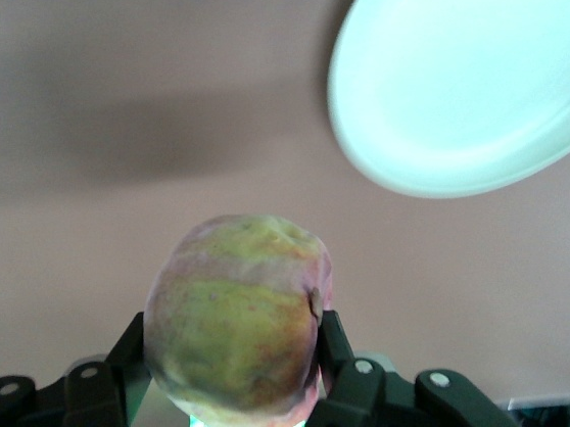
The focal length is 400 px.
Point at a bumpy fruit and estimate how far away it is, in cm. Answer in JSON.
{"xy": [238, 298], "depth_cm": 11.4}
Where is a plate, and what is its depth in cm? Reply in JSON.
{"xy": [459, 68], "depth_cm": 28.5}
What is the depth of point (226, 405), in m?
0.109
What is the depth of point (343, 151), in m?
0.331
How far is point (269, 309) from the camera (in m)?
0.113
